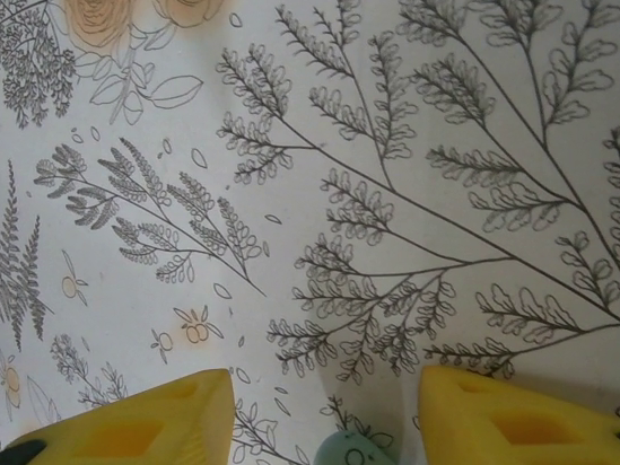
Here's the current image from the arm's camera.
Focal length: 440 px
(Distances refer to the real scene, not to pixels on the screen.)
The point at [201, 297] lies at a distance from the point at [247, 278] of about 1.9 centimetres.
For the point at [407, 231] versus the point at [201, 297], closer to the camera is the point at [407, 231].
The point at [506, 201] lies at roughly 8.1 centimetres from the camera.
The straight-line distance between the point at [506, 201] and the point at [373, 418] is 5.7 centimetres.
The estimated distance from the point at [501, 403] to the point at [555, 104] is 5.2 centimetres.
